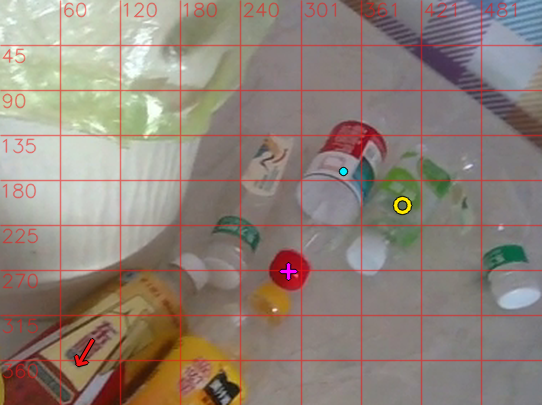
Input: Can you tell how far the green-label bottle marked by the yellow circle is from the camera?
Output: around 51.6 centimeters
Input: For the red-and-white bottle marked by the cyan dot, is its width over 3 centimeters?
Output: yes
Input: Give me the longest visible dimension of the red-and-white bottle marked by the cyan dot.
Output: around 11.0 centimeters
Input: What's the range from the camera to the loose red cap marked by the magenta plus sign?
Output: around 45.5 centimeters
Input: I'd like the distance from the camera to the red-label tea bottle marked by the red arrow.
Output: around 34.4 centimeters
